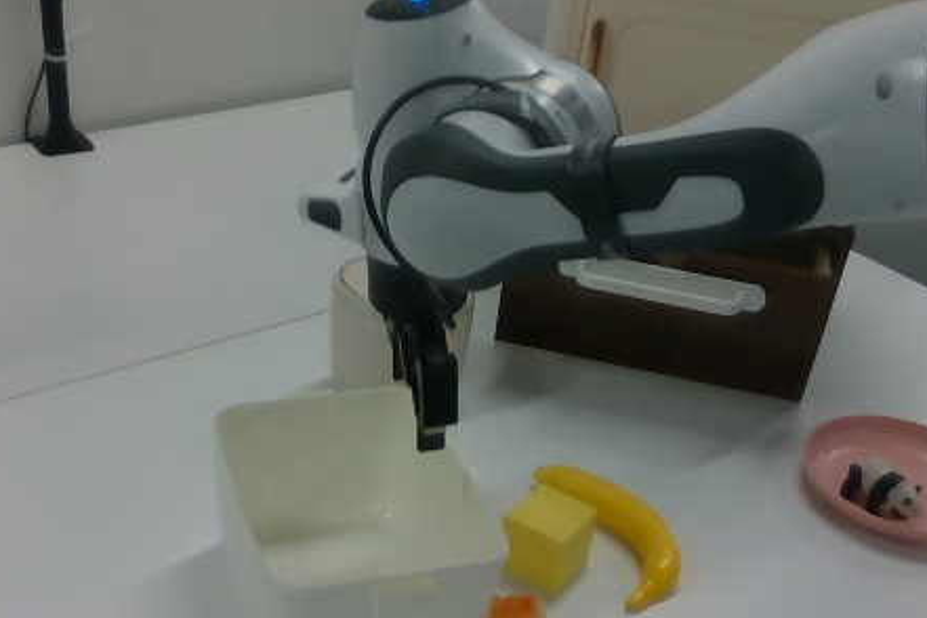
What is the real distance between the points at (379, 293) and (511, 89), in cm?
20.5
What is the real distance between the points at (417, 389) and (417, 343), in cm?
4.0
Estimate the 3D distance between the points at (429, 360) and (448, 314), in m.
0.040
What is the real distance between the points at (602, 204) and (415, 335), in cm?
27.7
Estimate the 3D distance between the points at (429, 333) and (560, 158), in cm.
26.4
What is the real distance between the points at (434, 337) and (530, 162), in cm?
25.5
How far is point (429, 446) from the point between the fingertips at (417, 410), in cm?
5.8
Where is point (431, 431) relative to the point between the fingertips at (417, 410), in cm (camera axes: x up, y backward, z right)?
-1.5, 5.9, 1.1
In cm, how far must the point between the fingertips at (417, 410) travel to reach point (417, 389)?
7.5
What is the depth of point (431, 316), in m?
0.922
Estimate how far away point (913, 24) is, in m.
0.627
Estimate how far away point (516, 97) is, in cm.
76.2
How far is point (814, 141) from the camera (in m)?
0.634
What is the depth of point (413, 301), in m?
0.912
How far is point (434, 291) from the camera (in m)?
0.909
